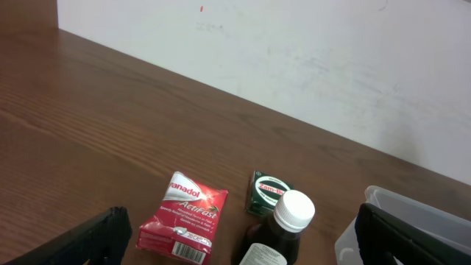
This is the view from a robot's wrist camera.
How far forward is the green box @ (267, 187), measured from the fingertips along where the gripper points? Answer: 19.6 cm
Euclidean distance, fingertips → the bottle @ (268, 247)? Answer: 13.3 cm
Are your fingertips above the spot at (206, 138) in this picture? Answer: No
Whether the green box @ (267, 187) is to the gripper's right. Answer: Yes
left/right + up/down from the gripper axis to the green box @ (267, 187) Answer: 4.3 cm right, then 14.3 cm down
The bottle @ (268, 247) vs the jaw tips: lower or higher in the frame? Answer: Lower
